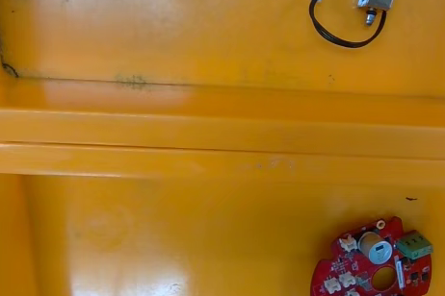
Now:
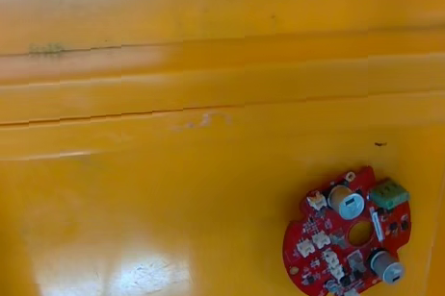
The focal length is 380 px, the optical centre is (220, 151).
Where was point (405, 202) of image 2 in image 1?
[428, 255]
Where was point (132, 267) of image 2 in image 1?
[169, 283]
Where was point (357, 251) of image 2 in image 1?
[379, 295]
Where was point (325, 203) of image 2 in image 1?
[355, 246]
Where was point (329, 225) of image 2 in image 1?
[356, 267]
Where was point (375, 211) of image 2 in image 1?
[399, 260]
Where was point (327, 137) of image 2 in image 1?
[364, 187]
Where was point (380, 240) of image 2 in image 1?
[401, 288]
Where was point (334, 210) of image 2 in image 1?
[363, 254]
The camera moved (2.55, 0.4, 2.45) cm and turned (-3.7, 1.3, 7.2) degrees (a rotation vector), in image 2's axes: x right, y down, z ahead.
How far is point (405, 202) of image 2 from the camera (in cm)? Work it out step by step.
Match in image 1: (428, 255)
Lens distortion: small
With the camera's turn undone = (428, 255) rotated by (3.7, -1.3, -7.2) degrees = (424, 203)
Shift in x = 424 − 405 = 19 px
Pixels from centre = 424 − 220 = 204 px
Depth = (focal length × move right − pixels from centre × move ahead) / shift = (380 × 2.55 − 204 × 2.45) / 19 = (969 − 499.8) / 19 = 469.2 / 19 = 24.7 cm
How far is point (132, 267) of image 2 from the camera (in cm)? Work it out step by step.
Match in image 1: (169, 283)
Lens distortion: small
With the camera's turn undone = (169, 283) rotated by (3.7, -1.3, -7.2) degrees = (177, 262)
Shift in x = 177 − 132 = 45 px
Pixels from centre = 177 − 220 = -43 px
Depth = (focal length × move right − pixels from centre × move ahead) / shift = (380 × 2.55 − (-43) × 2.45) / 45 = (969 − (-105.35)) / 45 = 1074.35 / 45 = 23.9 cm
